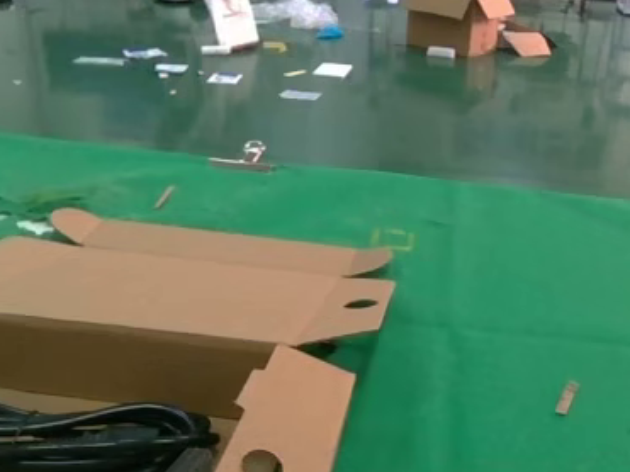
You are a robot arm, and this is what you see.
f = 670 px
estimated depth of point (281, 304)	49 centimetres
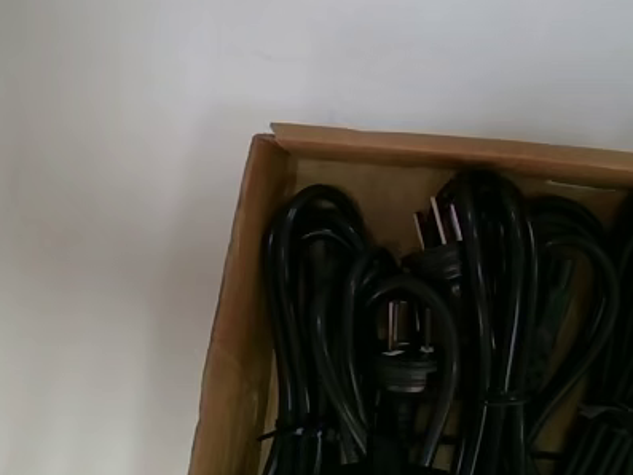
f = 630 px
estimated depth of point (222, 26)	30 centimetres
